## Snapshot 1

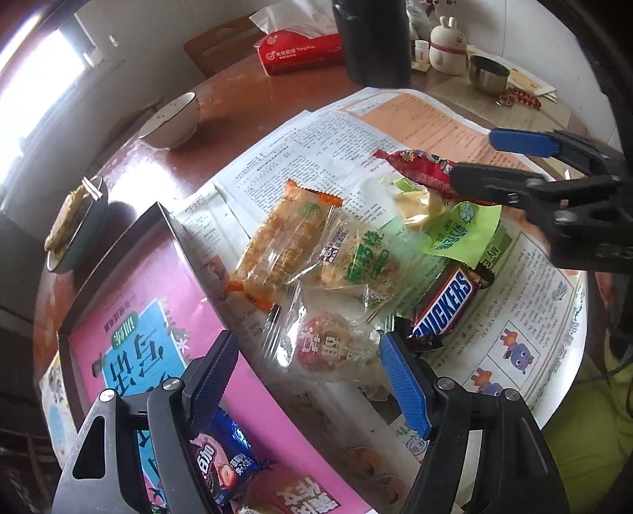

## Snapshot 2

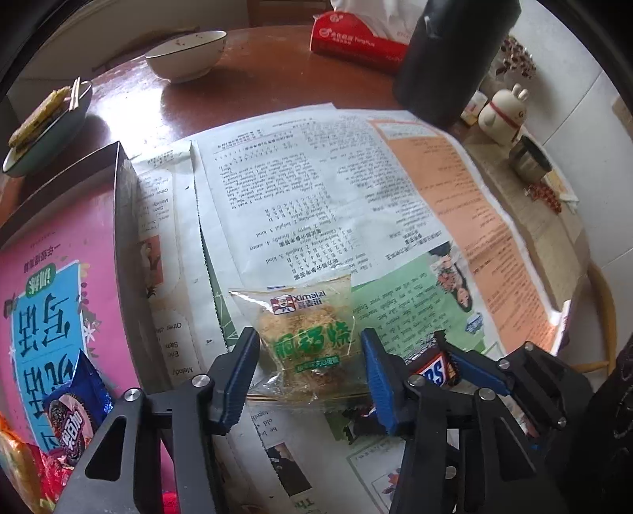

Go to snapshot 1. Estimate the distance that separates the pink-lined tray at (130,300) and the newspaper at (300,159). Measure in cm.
Approximately 21.6 cm
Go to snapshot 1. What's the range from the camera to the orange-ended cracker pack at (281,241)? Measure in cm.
Approximately 16.0 cm
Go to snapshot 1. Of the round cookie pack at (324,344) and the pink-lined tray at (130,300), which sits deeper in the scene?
The pink-lined tray
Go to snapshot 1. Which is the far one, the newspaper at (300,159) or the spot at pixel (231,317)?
The newspaper at (300,159)
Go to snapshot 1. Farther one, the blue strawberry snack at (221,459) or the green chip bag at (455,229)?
The green chip bag
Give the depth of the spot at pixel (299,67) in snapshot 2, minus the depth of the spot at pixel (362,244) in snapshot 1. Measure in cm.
11.6 cm
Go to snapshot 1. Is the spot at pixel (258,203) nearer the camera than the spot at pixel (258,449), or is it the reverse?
The spot at pixel (258,449)
